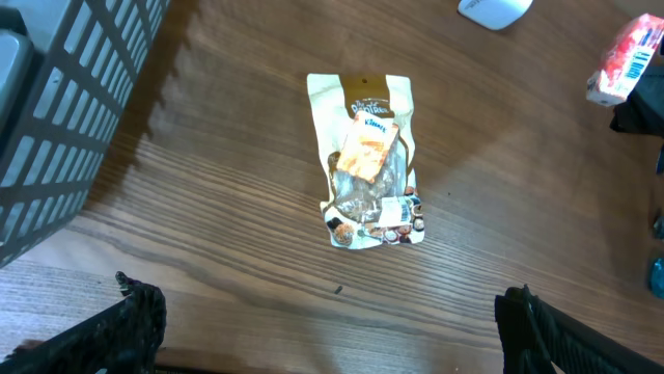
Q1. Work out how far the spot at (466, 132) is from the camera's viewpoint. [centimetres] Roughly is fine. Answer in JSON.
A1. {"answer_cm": 51}

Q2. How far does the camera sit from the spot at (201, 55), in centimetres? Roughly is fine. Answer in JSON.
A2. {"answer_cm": 38}

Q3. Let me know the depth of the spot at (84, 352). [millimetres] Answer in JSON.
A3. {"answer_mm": 66}

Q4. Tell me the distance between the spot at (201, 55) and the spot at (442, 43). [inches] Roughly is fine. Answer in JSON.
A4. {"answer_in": 13}

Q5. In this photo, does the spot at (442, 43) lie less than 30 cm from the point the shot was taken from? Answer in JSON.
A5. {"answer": false}

